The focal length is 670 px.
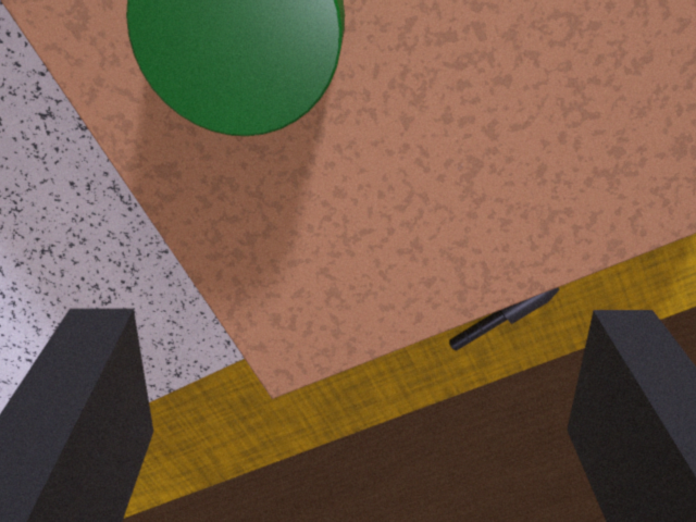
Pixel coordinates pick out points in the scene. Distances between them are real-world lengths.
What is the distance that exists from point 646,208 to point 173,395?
0.24 metres

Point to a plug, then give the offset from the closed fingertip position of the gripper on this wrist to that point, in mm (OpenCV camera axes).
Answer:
[501,318], offset (68, 10, 204)

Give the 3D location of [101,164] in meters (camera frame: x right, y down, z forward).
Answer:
(-0.103, -0.040, 0.285)

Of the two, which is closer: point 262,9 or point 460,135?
point 262,9

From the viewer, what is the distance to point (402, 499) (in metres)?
1.67

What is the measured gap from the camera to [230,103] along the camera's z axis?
17.8 centimetres

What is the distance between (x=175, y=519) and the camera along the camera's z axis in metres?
1.72

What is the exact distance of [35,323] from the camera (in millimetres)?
322

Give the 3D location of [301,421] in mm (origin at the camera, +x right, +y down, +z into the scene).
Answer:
(-24, 83, 347)

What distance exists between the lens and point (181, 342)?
0.33m

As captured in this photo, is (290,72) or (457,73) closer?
(290,72)

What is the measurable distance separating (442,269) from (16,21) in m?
0.15

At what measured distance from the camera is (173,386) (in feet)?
1.11

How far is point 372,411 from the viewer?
1.124ft

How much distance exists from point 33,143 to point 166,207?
96 millimetres

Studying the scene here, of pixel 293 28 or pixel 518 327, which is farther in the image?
pixel 518 327

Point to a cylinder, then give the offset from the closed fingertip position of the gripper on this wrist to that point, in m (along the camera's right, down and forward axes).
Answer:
(237, 58), offset (-0.031, -0.068, 0.072)

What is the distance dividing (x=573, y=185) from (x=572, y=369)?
135.5cm

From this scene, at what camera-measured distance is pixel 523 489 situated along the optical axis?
164.5 cm
